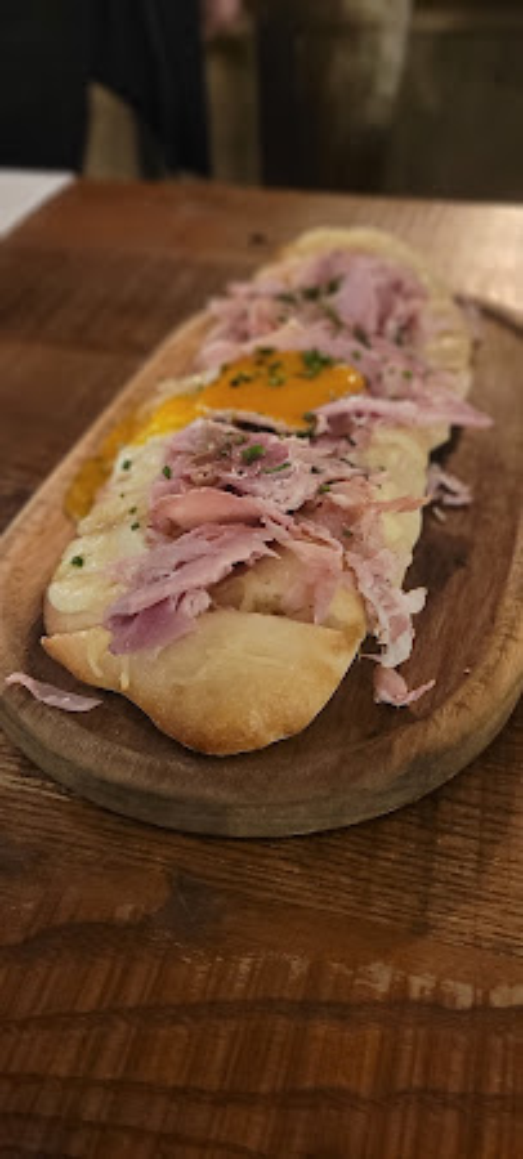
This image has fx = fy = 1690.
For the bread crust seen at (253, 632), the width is 4 inches.
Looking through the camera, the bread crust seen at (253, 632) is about 26 inches away.
